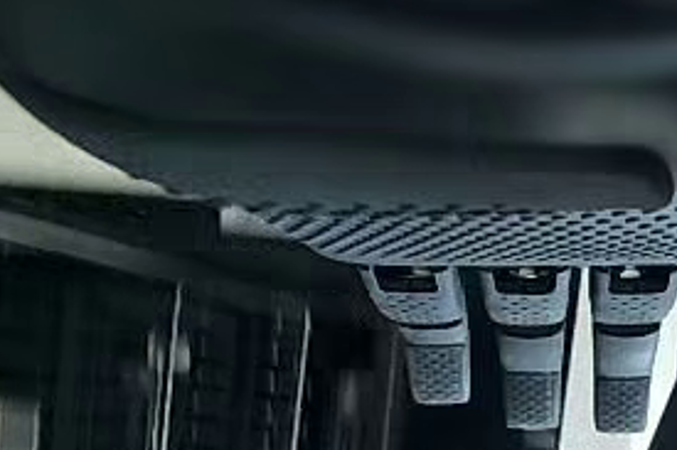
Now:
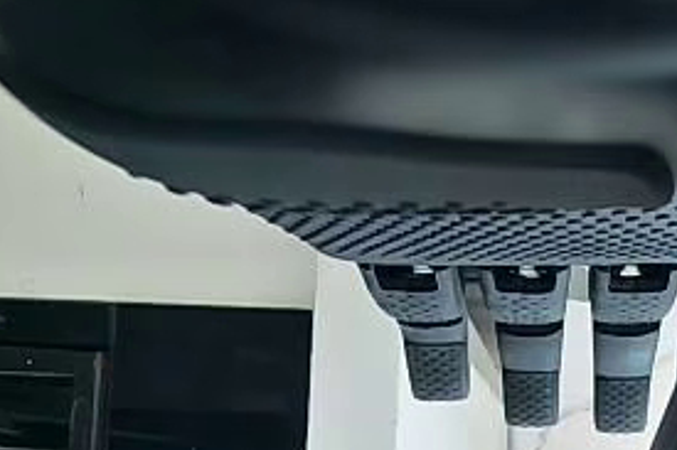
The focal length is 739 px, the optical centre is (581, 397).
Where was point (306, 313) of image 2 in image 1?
hidden
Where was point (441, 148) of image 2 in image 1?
on the gripper
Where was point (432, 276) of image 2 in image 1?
on the gripper
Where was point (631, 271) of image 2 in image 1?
on the gripper
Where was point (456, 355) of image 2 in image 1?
on the gripper
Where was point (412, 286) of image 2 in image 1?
on the gripper
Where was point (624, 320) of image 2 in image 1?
on the gripper
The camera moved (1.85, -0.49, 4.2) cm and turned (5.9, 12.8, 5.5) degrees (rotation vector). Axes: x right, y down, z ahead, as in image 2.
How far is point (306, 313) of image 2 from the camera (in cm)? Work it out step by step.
Match in image 1: hidden, so can't triangulate
Depth ≈ 35.7 cm
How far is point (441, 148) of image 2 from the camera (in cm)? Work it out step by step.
Match in image 1: it moves with the camera, so can't triangulate
Depth ≈ 5.8 cm
